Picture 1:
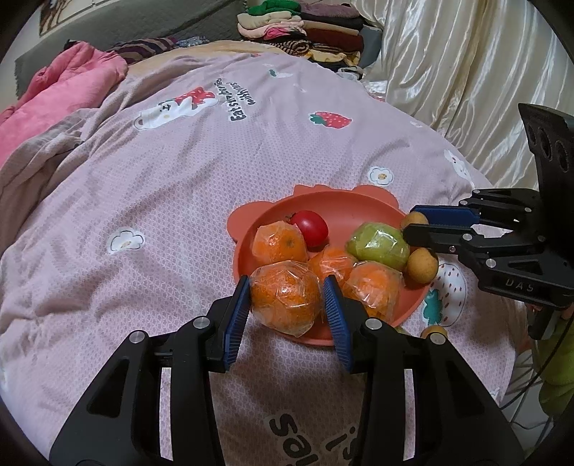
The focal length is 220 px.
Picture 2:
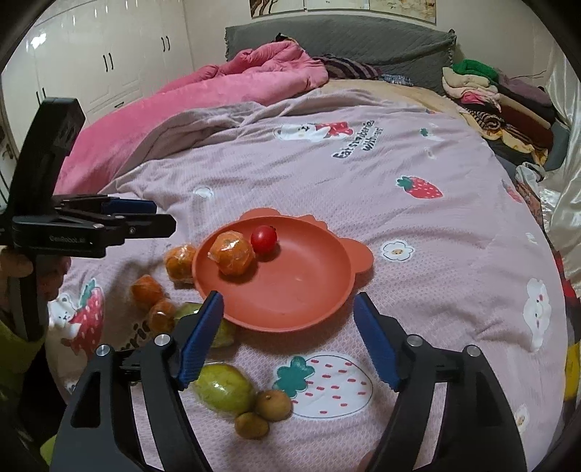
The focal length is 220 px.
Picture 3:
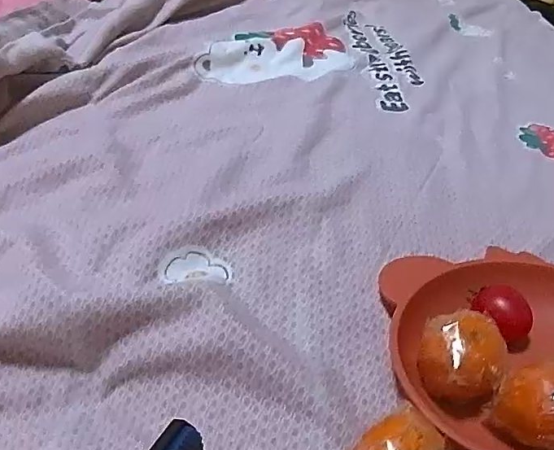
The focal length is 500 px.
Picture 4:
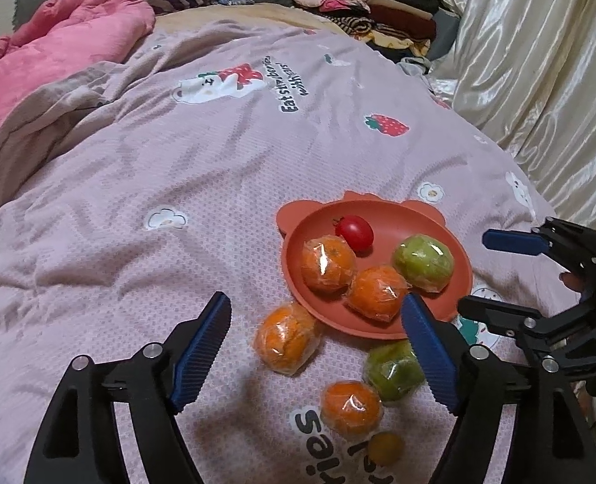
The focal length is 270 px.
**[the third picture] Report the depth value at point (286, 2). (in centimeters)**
58 cm

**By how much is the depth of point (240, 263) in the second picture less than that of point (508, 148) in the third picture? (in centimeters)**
16 cm

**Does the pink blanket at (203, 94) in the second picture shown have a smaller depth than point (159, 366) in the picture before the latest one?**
no

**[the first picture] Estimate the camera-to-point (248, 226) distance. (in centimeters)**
17 cm

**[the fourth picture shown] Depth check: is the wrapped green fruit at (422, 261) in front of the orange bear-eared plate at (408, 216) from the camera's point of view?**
yes

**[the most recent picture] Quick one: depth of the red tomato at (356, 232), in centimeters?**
22 cm

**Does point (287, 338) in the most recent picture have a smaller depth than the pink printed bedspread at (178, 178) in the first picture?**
yes

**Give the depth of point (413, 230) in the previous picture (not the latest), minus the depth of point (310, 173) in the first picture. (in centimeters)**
5 cm

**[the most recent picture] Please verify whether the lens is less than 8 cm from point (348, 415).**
no

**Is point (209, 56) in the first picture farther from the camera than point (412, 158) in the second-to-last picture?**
yes

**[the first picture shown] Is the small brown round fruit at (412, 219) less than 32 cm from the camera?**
yes

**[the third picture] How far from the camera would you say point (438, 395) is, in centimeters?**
20 cm

